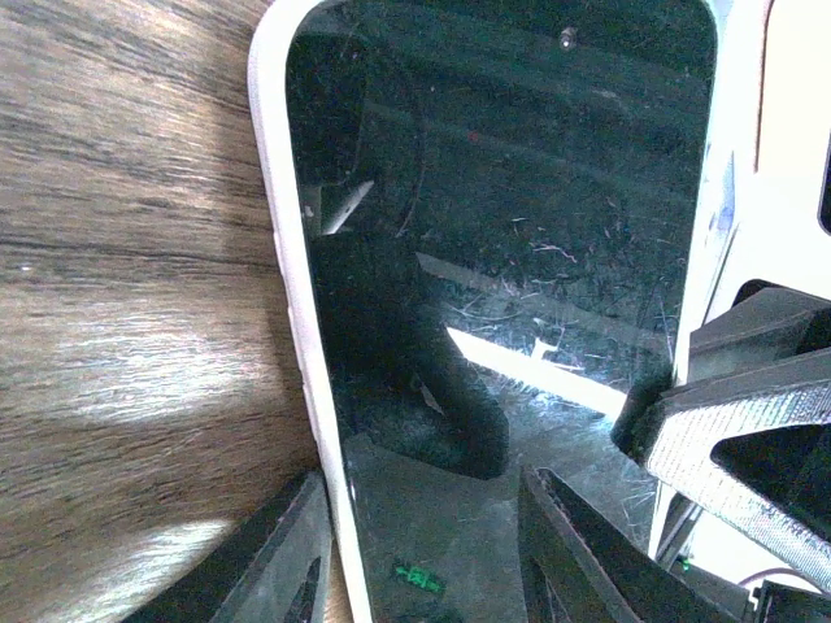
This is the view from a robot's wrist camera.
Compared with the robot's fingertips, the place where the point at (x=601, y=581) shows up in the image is lower.
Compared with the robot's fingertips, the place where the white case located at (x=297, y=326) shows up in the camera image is higher.
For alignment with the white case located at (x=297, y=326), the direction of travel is left.
